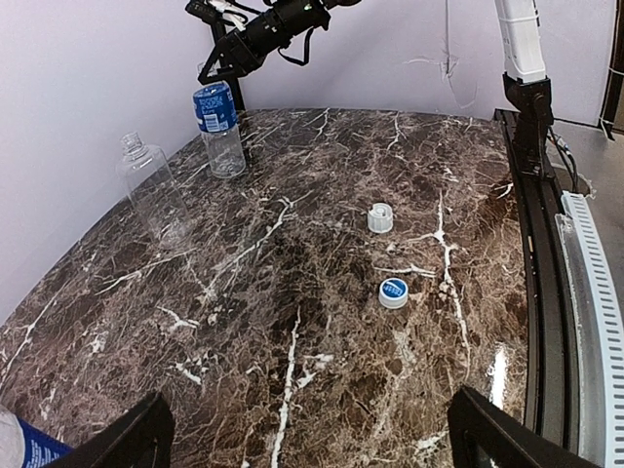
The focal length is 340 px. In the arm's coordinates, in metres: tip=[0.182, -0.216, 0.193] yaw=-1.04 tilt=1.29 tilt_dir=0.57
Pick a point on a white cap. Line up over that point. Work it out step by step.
White cap: pixel (380, 216)
Going straight down, the gripper lands: below the image
Error right in the image: about 0.070 m
Error up in the image: about 0.294 m
Image right, in the arm's axes = (cos(yaw), sin(yaw)) = (cos(-1.04), sin(-1.04)) = (0.506, -0.862)
Image up, in the arm's axes = (-sin(yaw), cos(yaw)) = (0.862, 0.506)
Move = error right * image right + error up * image up = 0.070 * (0.506, -0.862) + 0.294 * (0.862, 0.506) = (0.289, 0.088) m
Goal = tip + move = (0.182, -0.216) + (0.289, 0.088) = (0.471, -0.128) m
Distance to move = sqrt(0.289^2 + 0.088^2) = 0.302 m
Lined up before moving (within 0.02 m)? 0.302 >= 0.02, so no
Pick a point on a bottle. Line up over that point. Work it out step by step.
Bottle: pixel (143, 171)
Going straight down, the gripper lands: below the image
Error right in the image: about -0.217 m
Error up in the image: about 0.310 m
Image right, in the arm's axes = (cos(yaw), sin(yaw)) = (cos(-1.04), sin(-1.04)) = (0.506, -0.862)
Image up, in the arm's axes = (-sin(yaw), cos(yaw)) = (0.862, 0.506)
Move = error right * image right + error up * image up = -0.217 * (0.506, -0.862) + 0.310 * (0.862, 0.506) = (0.157, 0.344) m
Goal = tip + move = (0.182, -0.216) + (0.157, 0.344) = (0.339, 0.128) m
Distance to move = sqrt(0.157^2 + 0.344^2) = 0.378 m
Lined up before moving (within 0.02 m)? 0.378 >= 0.02, so no
